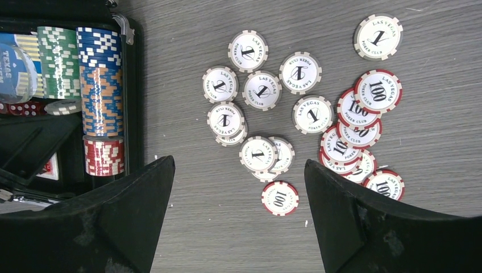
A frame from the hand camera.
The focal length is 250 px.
1. Hey, how wide's the white chip located at <261, 92>?
[A] 6.1 cm
[B] 3.7 cm
B
2. Need depth of the white chip located at <261, 92> from the camera.
[A] 34.5 cm
[B] 48.7 cm
[C] 24.4 cm
[D] 17.3 cm
C
